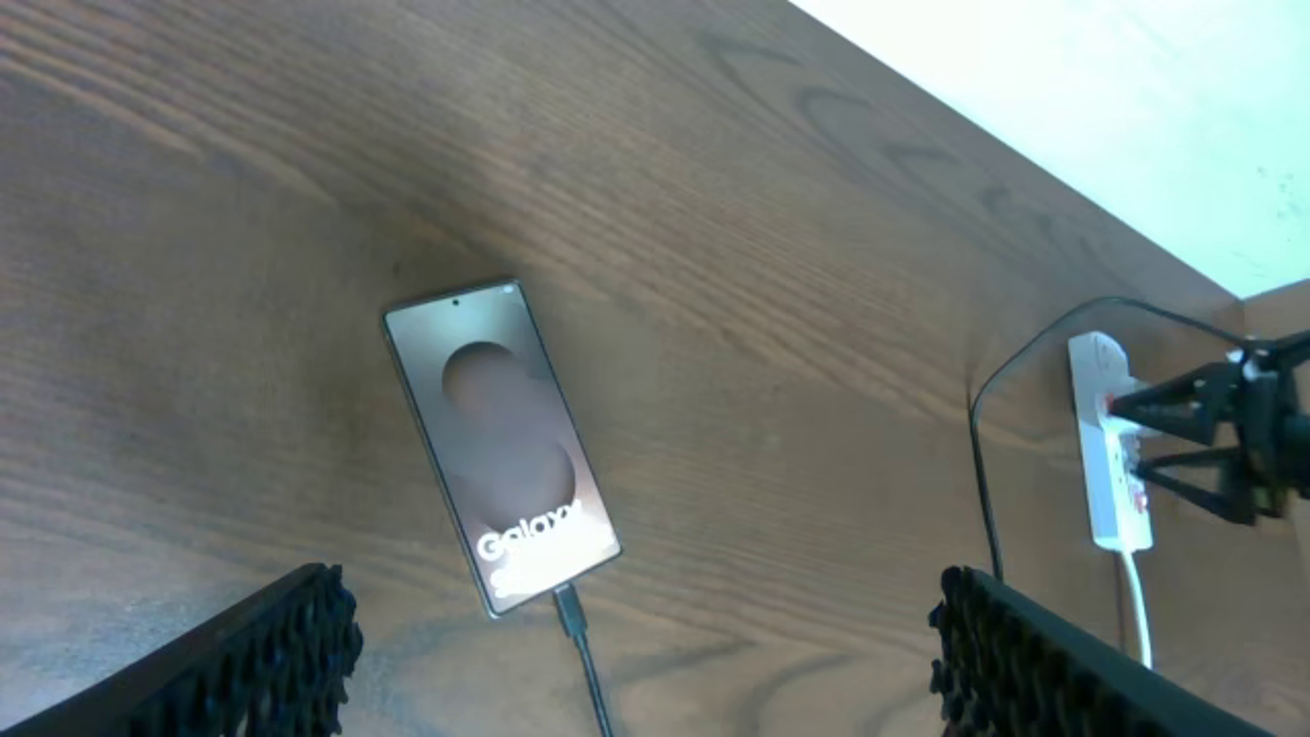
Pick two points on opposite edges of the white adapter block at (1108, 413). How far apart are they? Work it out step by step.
Physical size ≈ 20.7 cm
Opposite edges: (1100, 331), (1123, 549)
Apparent size = √((1123 - 1100)² + (549 - 331)²) = 219 px
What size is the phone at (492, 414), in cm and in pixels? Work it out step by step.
Physical size ≈ 15.9 cm
Opposite edges: (448, 296), (556, 586)
Apparent size = √((556 - 448)² + (586 - 296)²) = 309 px
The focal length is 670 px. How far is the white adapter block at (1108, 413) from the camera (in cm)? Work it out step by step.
Depth = focal length · physical size / apparent size = 670 · 20.7 / 219 = 63.3 cm
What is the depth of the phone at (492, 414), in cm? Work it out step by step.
Depth = focal length · physical size / apparent size = 670 · 15.9 / 309 = 34.5 cm
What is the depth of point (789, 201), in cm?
51.4
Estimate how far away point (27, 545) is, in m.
0.250
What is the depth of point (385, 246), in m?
0.349
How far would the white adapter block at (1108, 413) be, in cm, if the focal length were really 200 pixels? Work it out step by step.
Depth = focal length · physical size / apparent size = 200 · 20.7 / 219 = 18.9 cm
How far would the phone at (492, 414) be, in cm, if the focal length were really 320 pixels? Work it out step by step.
Depth = focal length · physical size / apparent size = 320 · 15.9 / 309 = 16.5 cm
